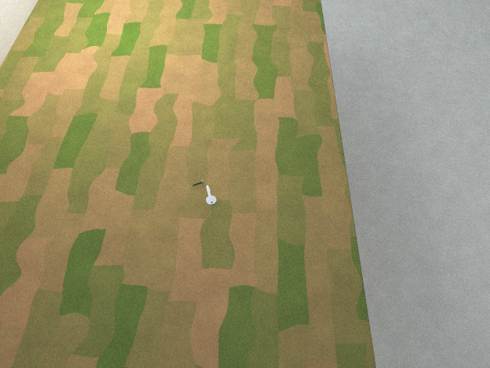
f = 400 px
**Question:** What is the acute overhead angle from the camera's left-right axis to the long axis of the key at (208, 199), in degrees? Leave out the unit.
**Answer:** 75

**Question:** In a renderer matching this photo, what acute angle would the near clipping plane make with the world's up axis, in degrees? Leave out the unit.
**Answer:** 56

